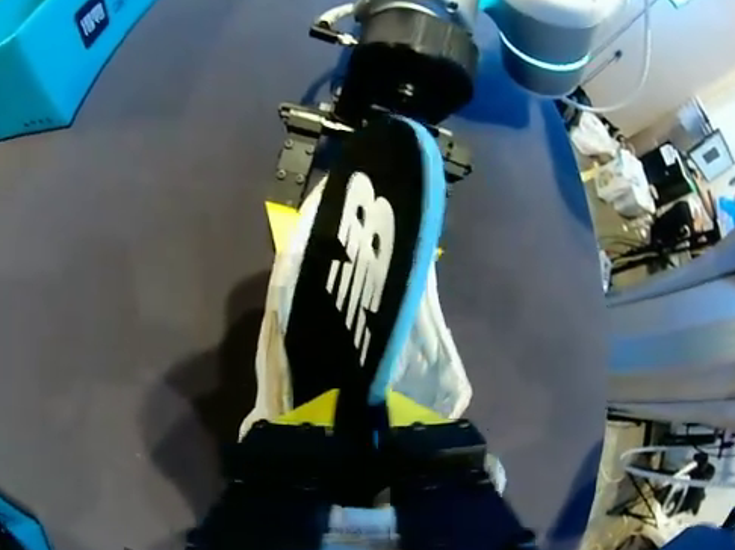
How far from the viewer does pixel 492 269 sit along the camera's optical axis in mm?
284

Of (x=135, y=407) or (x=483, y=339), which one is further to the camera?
(x=483, y=339)

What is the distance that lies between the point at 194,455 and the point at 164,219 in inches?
7.13

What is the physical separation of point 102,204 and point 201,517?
0.872 feet

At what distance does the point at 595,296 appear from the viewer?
0.32 m

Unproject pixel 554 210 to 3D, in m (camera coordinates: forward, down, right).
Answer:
(0.333, -0.076, 0.225)

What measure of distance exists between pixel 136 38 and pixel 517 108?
1.699ft

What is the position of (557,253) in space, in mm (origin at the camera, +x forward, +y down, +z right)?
(317, -24, 216)

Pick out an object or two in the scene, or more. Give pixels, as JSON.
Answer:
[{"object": "insole", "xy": [368, 263]}]

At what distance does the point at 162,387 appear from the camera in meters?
0.19

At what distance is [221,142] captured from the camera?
0.24 meters

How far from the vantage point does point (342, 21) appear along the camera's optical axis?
12.43 inches

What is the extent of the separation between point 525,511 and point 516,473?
0.06 metres

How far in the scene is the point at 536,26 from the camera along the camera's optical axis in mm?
180

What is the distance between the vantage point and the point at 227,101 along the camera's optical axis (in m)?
0.25

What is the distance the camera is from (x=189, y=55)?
0.25 meters

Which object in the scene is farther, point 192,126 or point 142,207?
point 192,126

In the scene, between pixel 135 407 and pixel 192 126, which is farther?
pixel 192 126
